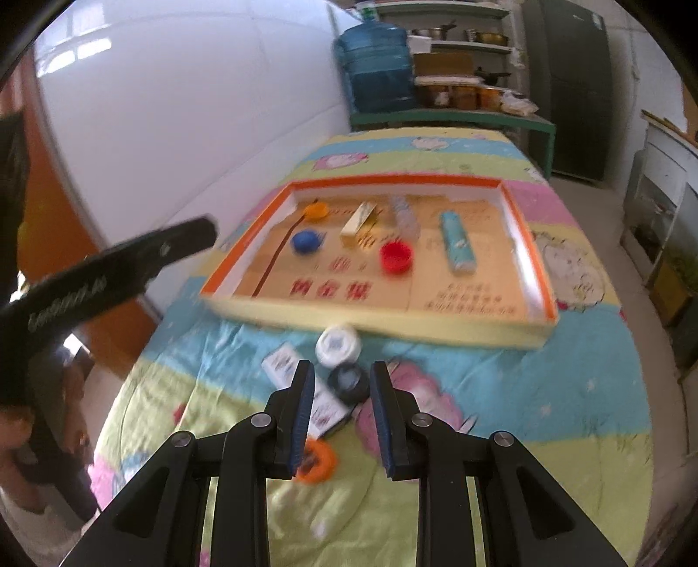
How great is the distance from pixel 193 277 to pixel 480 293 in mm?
333

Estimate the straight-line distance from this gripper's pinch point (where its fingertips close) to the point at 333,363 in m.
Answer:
0.06

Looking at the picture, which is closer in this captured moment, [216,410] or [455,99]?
[216,410]

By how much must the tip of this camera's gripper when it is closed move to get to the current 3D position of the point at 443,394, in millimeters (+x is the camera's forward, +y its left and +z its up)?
(32, -65, -26)

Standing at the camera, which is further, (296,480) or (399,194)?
(399,194)

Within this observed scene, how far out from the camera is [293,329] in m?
0.22

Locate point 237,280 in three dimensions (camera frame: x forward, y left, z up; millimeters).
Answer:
(279, 116, 20)

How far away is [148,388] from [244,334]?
122mm

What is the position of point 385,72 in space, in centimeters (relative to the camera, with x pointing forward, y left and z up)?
(73.9, -16.0, 85.3)

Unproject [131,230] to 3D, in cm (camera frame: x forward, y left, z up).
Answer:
(23.2, 24.5, 7.8)

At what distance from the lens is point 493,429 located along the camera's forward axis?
13.5 centimetres

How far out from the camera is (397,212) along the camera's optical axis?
270 millimetres

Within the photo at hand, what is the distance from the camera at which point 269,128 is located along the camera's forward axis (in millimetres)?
448

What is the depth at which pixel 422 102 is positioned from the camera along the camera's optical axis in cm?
81.6

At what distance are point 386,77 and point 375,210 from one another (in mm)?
857

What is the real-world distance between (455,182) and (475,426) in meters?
0.29

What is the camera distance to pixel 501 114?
0.70 metres

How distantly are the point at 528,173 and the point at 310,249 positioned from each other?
40.7 centimetres

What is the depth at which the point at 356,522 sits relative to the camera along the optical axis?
11.5cm

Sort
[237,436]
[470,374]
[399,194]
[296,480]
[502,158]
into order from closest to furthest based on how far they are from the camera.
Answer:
[237,436]
[296,480]
[470,374]
[399,194]
[502,158]

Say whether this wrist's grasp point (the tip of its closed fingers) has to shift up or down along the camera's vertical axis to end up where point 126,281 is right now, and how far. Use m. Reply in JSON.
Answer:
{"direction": "up", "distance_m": 0.042}

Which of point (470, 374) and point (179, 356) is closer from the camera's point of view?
point (470, 374)

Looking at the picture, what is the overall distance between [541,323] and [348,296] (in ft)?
0.51

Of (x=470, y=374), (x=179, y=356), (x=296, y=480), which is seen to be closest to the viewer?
(x=296, y=480)

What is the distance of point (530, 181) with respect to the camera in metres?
0.34

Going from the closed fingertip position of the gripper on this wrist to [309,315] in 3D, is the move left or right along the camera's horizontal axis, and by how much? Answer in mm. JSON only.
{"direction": "left", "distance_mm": 27}

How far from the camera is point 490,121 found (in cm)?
71.2
